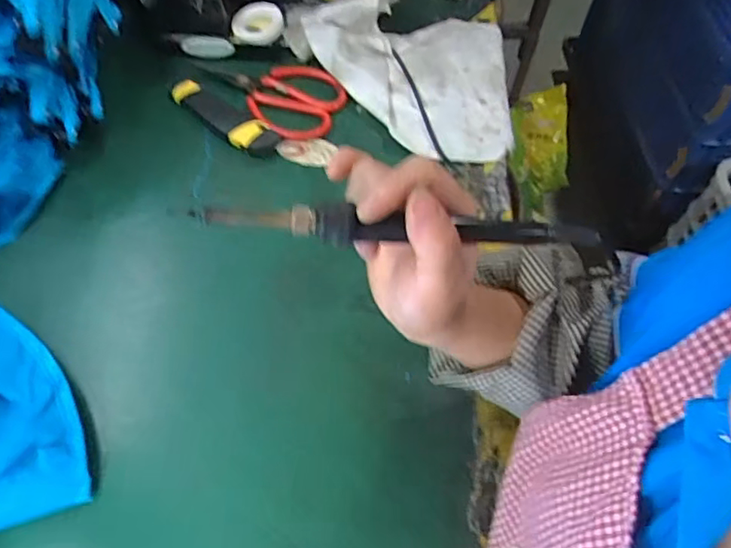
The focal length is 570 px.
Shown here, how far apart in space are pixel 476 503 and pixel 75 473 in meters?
0.315

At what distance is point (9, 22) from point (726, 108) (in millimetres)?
1080

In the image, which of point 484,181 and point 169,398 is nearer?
point 169,398

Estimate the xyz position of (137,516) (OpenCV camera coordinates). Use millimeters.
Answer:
(-181, 192, 452)

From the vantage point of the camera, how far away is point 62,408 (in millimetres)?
462

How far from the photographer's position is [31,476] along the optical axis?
426 millimetres

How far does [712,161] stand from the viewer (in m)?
1.107

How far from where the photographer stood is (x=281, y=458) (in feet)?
1.554

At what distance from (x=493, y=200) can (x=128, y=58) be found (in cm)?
45.3

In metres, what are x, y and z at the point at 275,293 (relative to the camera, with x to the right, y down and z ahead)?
(-0.079, 0.017, 0.504)

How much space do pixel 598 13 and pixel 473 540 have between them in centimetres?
146.8

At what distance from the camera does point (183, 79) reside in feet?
2.129

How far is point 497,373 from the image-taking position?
362mm

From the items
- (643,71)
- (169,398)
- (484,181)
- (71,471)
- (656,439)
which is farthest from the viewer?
(643,71)

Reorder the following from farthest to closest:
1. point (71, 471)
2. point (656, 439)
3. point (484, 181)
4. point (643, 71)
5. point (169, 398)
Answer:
point (643, 71) > point (484, 181) > point (169, 398) > point (71, 471) > point (656, 439)

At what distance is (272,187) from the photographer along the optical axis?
592mm

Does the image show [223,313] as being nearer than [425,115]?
Yes

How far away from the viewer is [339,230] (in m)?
0.273

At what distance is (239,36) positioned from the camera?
26.37 inches

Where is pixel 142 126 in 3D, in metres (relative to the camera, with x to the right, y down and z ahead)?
(-0.245, -0.163, 0.629)

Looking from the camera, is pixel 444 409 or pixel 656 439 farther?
pixel 444 409

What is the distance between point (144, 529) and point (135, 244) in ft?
0.854

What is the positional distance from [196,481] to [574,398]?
0.311 m
